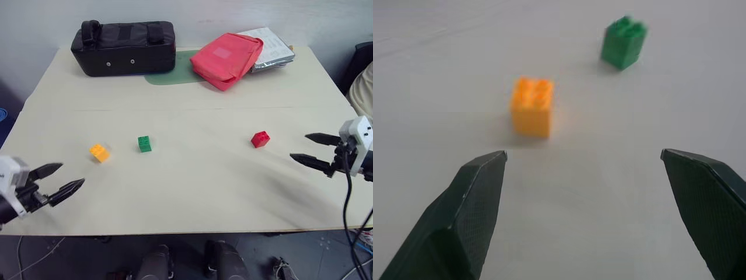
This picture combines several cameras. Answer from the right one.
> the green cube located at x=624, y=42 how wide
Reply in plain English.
To fit around the green cube located at x=624, y=42, the fingers should spread 0.039 m.
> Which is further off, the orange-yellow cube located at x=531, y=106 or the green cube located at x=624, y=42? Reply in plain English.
Between the green cube located at x=624, y=42 and the orange-yellow cube located at x=531, y=106, the one that lies farther from the camera is the green cube.
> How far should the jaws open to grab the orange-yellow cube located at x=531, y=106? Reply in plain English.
From the image, the width of the orange-yellow cube located at x=531, y=106 is estimated at 0.029 m.
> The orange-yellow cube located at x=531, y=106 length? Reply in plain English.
At full length, the orange-yellow cube located at x=531, y=106 measures close to 0.045 m.
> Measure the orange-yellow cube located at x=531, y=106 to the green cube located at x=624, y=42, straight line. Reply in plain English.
The straight-line distance between the orange-yellow cube located at x=531, y=106 and the green cube located at x=624, y=42 is 0.114 m.
